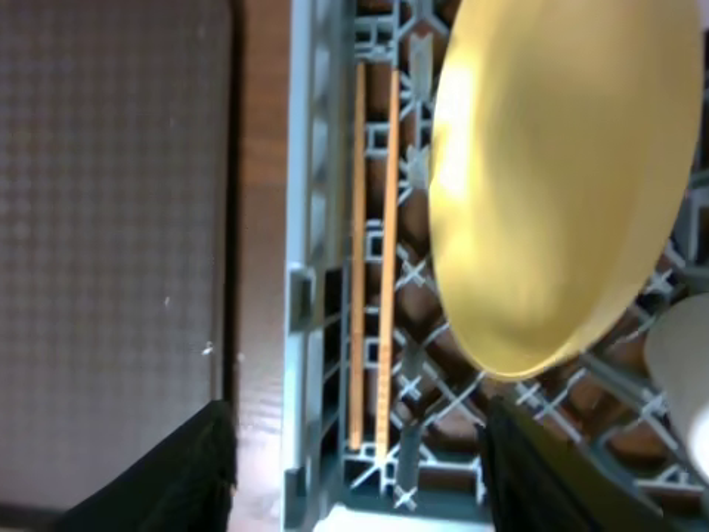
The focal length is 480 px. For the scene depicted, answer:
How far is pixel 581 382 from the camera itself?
296mm

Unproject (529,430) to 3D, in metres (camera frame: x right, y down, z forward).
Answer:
(0.028, 0.027, 0.078)

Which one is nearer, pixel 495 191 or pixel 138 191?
pixel 495 191

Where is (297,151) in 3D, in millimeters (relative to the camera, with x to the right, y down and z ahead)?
(-27, -54, 225)

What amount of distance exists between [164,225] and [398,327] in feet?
0.58

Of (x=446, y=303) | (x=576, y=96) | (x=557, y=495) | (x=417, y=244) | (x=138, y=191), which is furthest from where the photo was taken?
(x=138, y=191)

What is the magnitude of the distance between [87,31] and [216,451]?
0.37 m

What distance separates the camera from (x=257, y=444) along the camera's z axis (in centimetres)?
33.1

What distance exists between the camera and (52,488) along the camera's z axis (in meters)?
0.35

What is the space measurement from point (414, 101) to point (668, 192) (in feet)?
0.65

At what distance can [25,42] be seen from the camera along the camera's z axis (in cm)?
34.9

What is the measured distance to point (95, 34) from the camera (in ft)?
1.12

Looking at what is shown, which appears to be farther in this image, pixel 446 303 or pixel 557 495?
pixel 446 303

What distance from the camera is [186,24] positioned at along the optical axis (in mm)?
330

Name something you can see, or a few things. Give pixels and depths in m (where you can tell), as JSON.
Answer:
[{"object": "yellow plate", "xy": [562, 163]}, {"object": "chopsticks", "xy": [390, 254], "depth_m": 0.295}, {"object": "rack", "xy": [303, 222], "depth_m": 0.226}]

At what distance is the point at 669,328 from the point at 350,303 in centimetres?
17.6

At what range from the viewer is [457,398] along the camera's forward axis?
291 millimetres

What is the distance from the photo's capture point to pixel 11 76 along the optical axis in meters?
0.35
